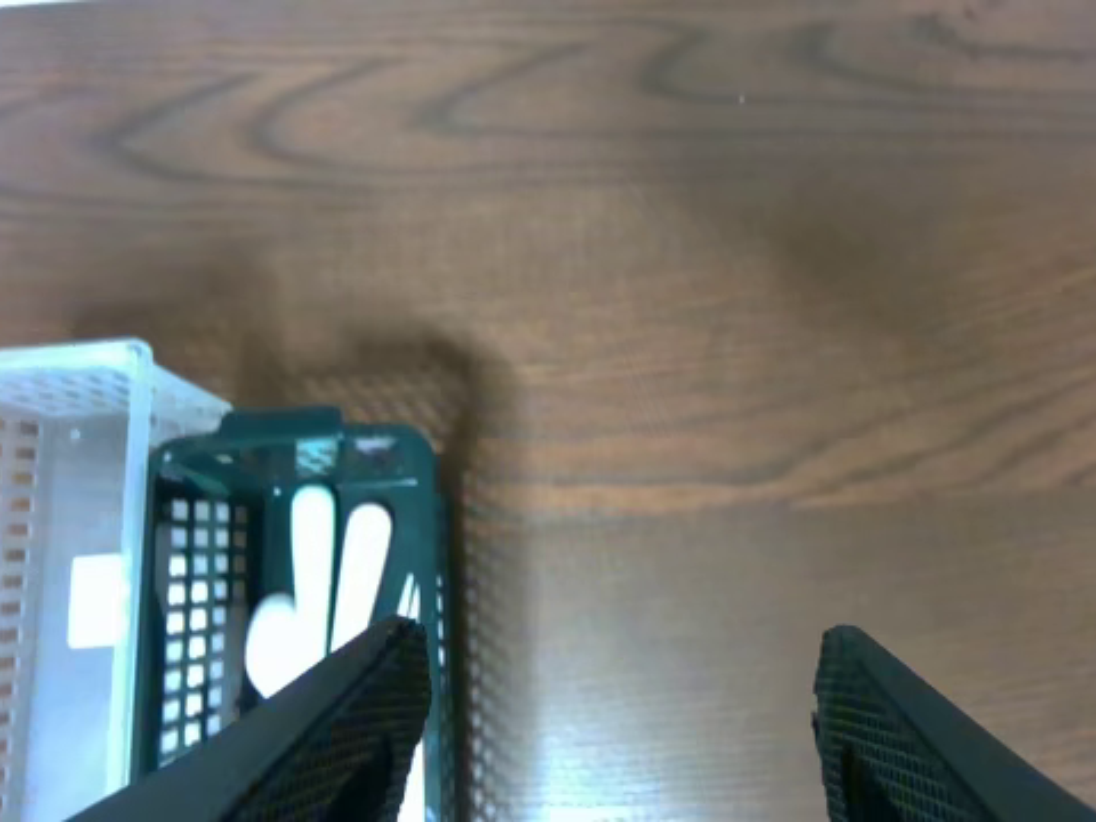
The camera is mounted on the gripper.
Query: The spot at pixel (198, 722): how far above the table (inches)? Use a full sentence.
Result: The spot at pixel (198, 722) is 2.1 in above the table.
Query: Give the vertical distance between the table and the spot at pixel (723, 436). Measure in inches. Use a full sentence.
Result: Measured up from the table, the spot at pixel (723, 436) is at 0.0 in.
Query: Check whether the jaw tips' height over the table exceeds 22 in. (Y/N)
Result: N
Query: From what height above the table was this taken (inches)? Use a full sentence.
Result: The camera is 15.6 in above the table.
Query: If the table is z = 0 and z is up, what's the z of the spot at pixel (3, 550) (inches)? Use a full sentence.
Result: Measured up from the table, the spot at pixel (3, 550) is at 1.2 in.
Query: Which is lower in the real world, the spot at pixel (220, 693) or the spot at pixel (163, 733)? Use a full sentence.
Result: Of the spot at pixel (220, 693) and the spot at pixel (163, 733), the spot at pixel (220, 693) is lower.
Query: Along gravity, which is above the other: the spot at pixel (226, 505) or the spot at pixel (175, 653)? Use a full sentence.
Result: The one that's higher is the spot at pixel (175, 653).
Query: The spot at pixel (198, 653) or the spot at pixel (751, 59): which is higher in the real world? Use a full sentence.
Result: The one that's higher is the spot at pixel (198, 653).
